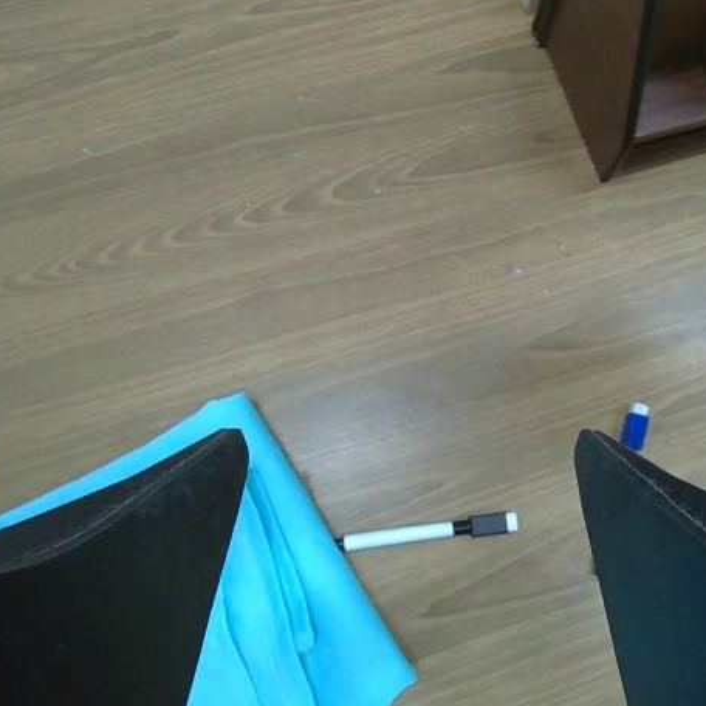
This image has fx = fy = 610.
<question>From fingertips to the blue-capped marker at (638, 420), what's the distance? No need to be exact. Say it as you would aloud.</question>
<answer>Twenty-seven centimetres.</answer>
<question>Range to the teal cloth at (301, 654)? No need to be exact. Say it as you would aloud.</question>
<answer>Thirty-four centimetres.</answer>
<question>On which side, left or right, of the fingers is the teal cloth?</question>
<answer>Left.</answer>
